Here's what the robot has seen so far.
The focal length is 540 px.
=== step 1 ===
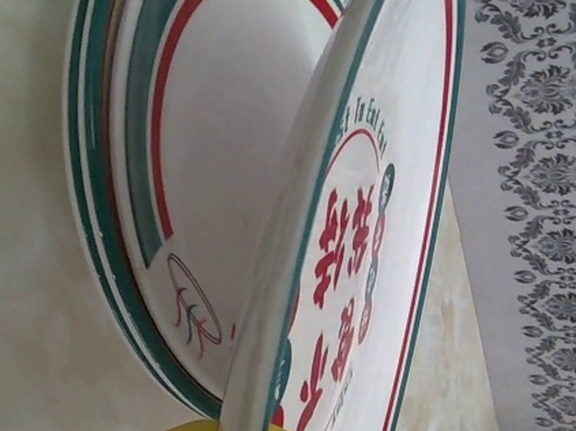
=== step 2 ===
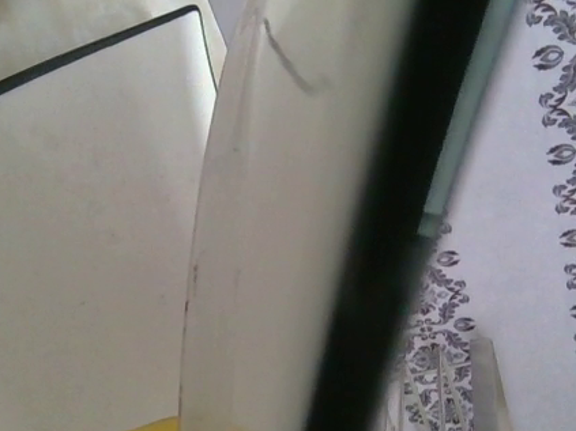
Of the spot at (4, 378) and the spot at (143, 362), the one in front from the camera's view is the spot at (4, 378).
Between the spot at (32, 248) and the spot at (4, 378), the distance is 0.043 m.
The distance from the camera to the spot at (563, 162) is 0.345 m.
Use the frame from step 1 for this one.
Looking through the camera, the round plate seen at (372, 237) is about 0.164 m away.
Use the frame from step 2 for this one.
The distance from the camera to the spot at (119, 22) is 0.244 m.
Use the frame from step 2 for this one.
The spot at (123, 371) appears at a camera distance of 0.196 m.
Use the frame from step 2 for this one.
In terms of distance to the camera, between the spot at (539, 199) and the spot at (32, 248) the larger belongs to the spot at (539, 199).
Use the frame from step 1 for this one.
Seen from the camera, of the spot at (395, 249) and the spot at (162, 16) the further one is the spot at (395, 249).
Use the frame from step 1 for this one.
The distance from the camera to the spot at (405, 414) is 0.348 m.
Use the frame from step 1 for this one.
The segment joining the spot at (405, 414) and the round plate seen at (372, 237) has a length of 0.226 m.
